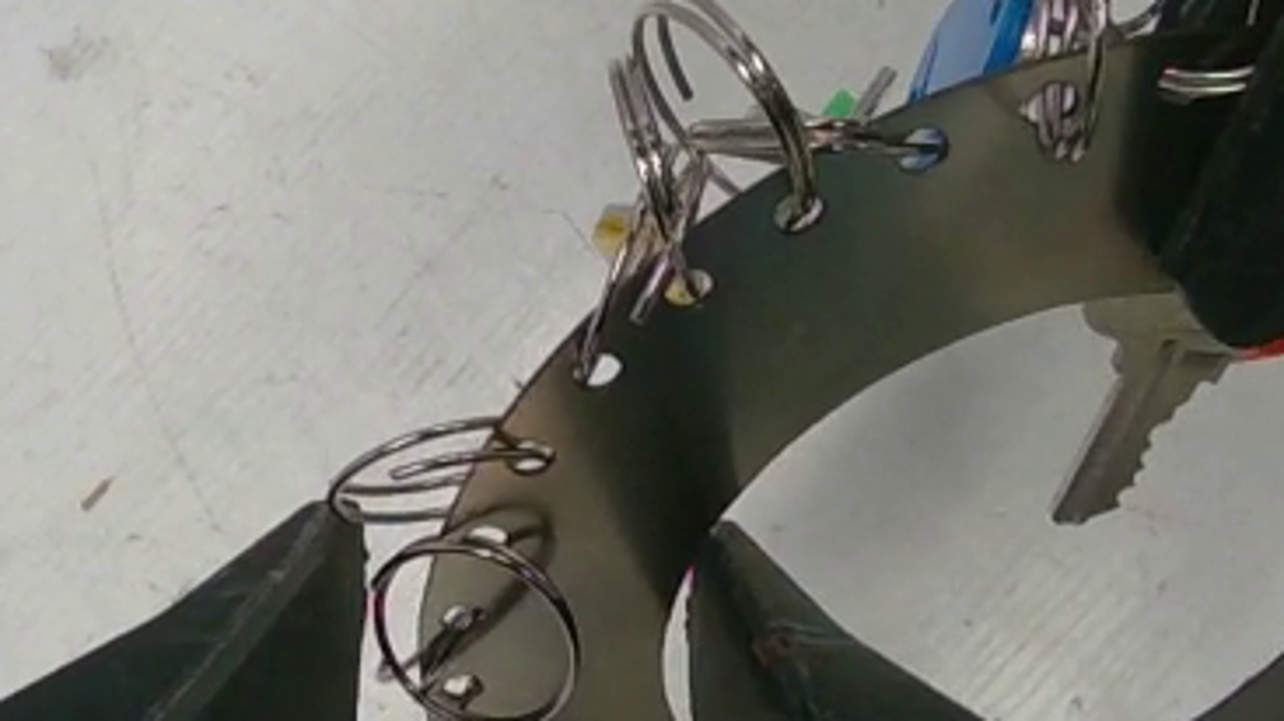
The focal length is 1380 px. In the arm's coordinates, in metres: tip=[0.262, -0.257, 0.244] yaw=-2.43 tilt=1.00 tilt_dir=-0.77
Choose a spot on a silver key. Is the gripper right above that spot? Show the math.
Silver key: pixel (1170, 358)
Where the gripper would land: (520, 541)
Error right in the image ~ 0.067 m
Error up in the image ~ 0.019 m
Image right, in the arm's axes = (cos(yaw), sin(yaw)) = (cos(-2.43), sin(-2.43)) = (-0.757, -0.653)
Image up, in the arm's axes = (-sin(yaw), cos(yaw)) = (0.653, -0.757)
Move = error right * image right + error up * image up = 0.067 * (-0.757, -0.653) + 0.019 * (0.653, -0.757) = (-0.038, -0.058) m
New position = tip + move = (0.262, -0.257) + (-0.038, -0.058) = (0.224, -0.315) m
Length of the move = sqrt((-0.038)**2 + (-0.058)**2) = 0.069 m
Lined up (within 0.02 m)? 0.069 >= 0.02, so no
